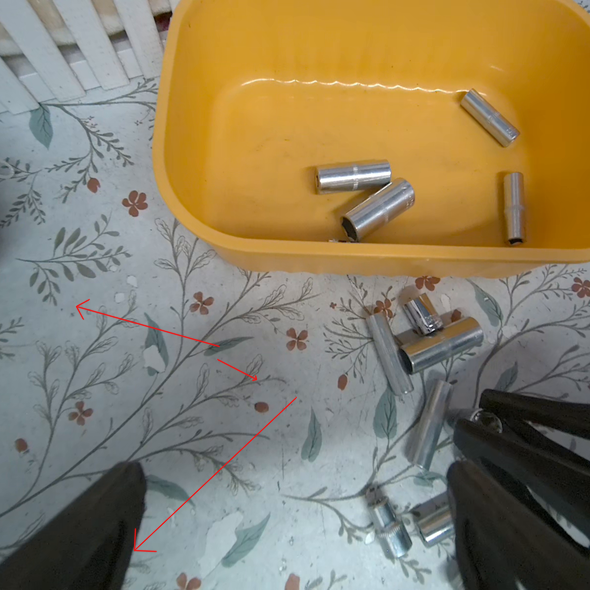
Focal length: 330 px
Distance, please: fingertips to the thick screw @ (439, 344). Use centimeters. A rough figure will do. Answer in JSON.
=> {"result_cm": 13}
